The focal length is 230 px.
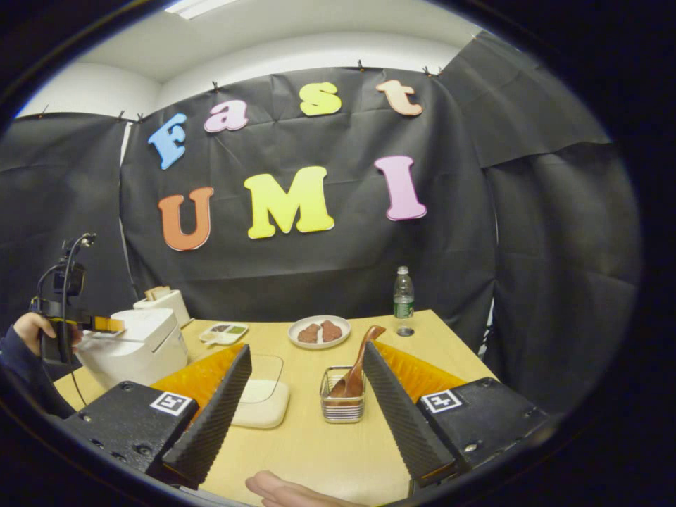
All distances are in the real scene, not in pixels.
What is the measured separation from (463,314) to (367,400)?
746 millimetres

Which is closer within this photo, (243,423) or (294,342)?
(243,423)

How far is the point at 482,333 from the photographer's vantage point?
34.96 inches

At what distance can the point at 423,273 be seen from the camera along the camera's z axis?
2.876 feet

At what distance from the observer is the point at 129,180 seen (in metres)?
0.726

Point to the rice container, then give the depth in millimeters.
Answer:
[263,405], 309 millimeters

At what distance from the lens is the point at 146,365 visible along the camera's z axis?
242 millimetres

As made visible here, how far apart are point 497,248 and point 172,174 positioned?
1541 mm

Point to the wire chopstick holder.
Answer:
(342, 407)

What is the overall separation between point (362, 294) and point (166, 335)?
0.699 metres

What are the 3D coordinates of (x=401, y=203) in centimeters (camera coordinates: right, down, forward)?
(25.3, -21.6, 84.5)

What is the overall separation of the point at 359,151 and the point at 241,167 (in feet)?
1.640

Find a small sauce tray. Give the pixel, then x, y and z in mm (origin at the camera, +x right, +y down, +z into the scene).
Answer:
[223,332], at (-375, 306, 652)

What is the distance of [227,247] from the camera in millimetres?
845

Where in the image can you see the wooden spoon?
(359, 359)

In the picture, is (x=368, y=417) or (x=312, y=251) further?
(x=312, y=251)

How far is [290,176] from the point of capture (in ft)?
2.807

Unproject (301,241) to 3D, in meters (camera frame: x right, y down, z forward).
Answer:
(-0.138, -0.054, 0.863)

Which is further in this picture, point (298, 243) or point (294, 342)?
point (298, 243)

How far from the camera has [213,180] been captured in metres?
0.826

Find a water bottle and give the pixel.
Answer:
[403, 292]

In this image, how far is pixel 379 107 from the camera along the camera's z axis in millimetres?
822
